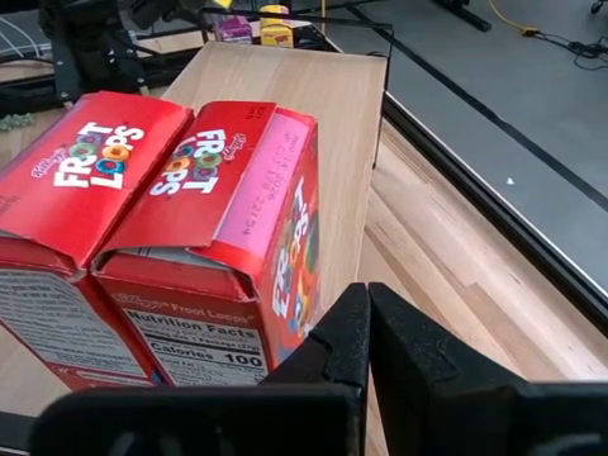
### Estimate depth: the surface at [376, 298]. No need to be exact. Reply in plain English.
The camera is separated from the surface at [376, 298] by 9 centimetres.

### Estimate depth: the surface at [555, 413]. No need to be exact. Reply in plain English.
The camera is separated from the surface at [555, 413] by 3 centimetres.

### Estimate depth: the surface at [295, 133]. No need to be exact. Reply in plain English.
The camera is separated from the surface at [295, 133] by 13 centimetres.

